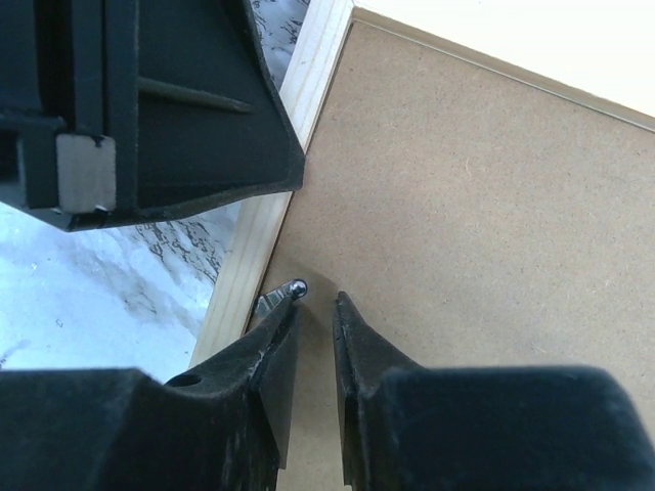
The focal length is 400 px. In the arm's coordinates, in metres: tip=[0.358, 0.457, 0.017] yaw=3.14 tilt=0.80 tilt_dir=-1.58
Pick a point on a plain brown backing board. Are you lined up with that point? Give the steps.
Plain brown backing board: pixel (476, 207)
Spot straight below the gripper: (315, 298)
Error right in the picture ≈ 0.061 m
Error up in the picture ≈ 0.034 m
Picture right, in the arm's axes = (cos(yaw), sin(yaw)) = (cos(3.14), sin(3.14)) = (-1.000, 0.002)
Picture up, in the arm's axes = (-sin(yaw), cos(yaw)) = (-0.002, -1.000)
Move = error right × picture right + error up × picture up = 0.061 × (-1.000, 0.002) + 0.034 × (-0.002, -1.000) = (-0.061, -0.034) m
New position = tip + move = (0.358, 0.457) + (-0.061, -0.034) = (0.297, 0.423) m
Length of the move = √((-0.061)² + (-0.034)²) = 0.070 m
Lined up (within 0.02 m)? 0.070 ≥ 0.02, so no
